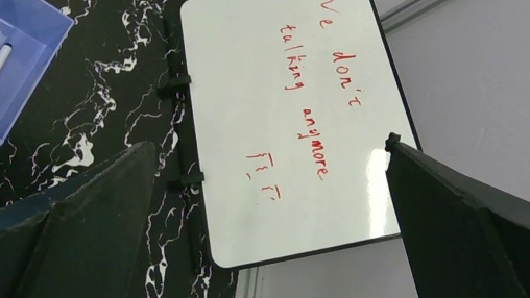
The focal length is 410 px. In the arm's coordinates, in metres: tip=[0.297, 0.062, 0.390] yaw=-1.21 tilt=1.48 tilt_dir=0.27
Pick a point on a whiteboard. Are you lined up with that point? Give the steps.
Whiteboard: at (289, 104)
Going straight down, the gripper lands at: (2, 279)
Gap right in the picture ≈ 0.256 m
Gap up in the picture ≈ 0.239 m
Picture right, in the arm's axes = (cos(yaw), sin(yaw)) = (cos(-1.21), sin(-1.21)) = (0.353, -0.936)
Picture up, in the arm's axes = (-sin(yaw), cos(yaw)) = (0.936, 0.353)
Move = gap right × picture right + gap up × picture up = 0.256 × (0.353, -0.936) + 0.239 × (0.936, 0.353) = (0.314, -0.155) m
Target = tip + move = (0.297, 0.062) + (0.314, -0.155) = (0.611, -0.093) m
Distance to move = √(0.314² + (-0.155)²) = 0.350 m
Lined up (within 0.02 m)? 0.350 ≥ 0.02, so no
